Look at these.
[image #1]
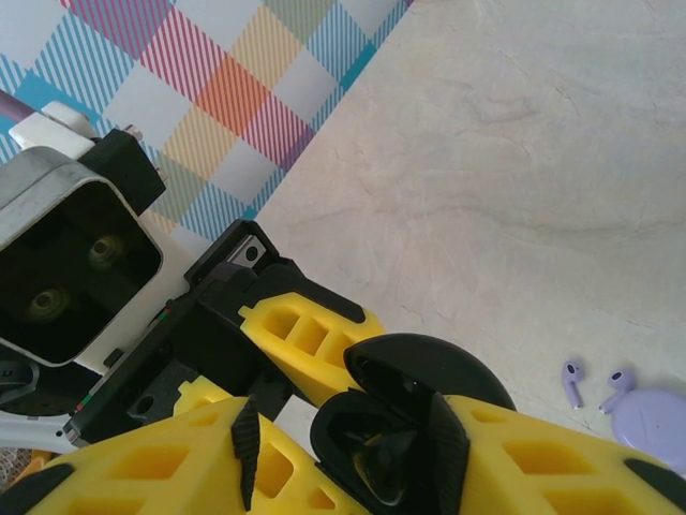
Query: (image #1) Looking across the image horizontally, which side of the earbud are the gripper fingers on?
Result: Left.
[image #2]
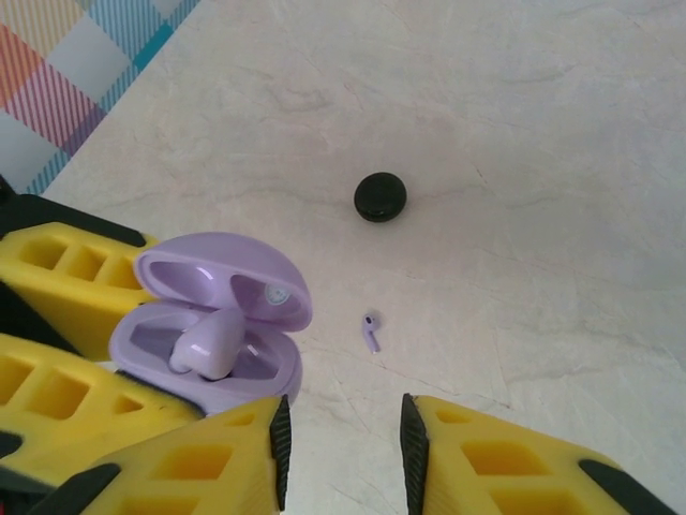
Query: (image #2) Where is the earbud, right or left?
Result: Left.
